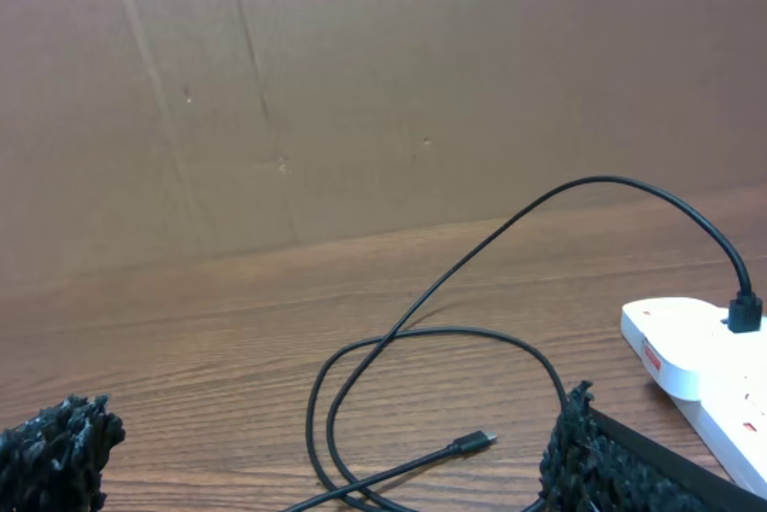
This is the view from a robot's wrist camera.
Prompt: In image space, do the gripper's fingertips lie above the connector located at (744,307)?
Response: no

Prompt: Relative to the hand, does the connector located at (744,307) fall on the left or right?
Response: right

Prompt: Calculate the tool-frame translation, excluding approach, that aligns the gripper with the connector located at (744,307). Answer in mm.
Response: right 231 millimetres; down 63 millimetres

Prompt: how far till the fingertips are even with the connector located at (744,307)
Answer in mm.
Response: 151 millimetres

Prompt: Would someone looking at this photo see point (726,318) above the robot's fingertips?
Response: yes

